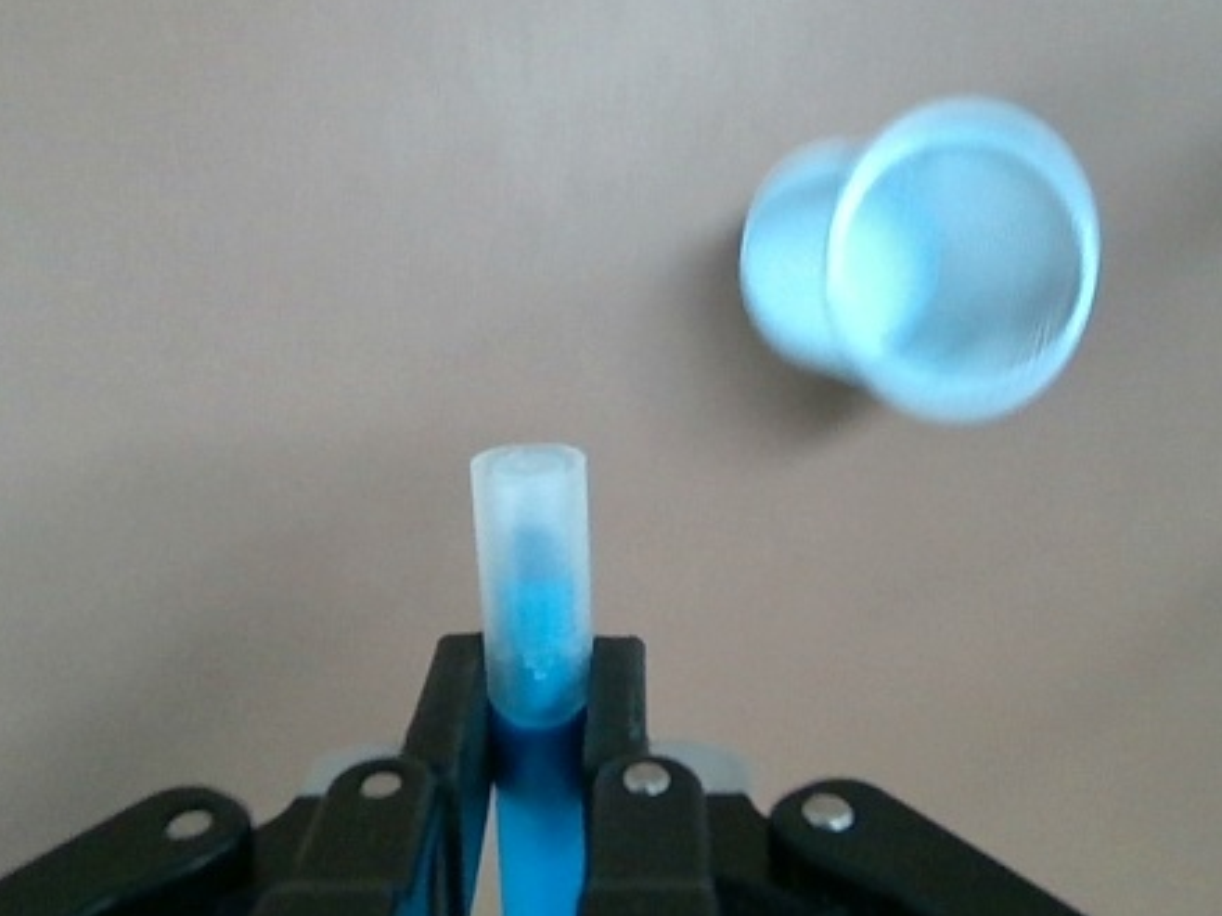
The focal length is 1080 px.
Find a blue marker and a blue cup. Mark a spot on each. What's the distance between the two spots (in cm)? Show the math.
Blue marker: at (533, 547), depth ≈ 13.7 cm
Blue cup: at (917, 263), depth ≈ 40.4 cm
Gap across the image ≈ 13.3 cm
Depth gap = 40.4 − 13.7 = 26.7 cm
Distance = √(gap across the image² + depth gap²) = √(13.3² + 26.7²) = 29.8 cm
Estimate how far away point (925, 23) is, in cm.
41.7
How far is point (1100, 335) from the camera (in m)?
0.436
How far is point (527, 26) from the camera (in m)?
0.389
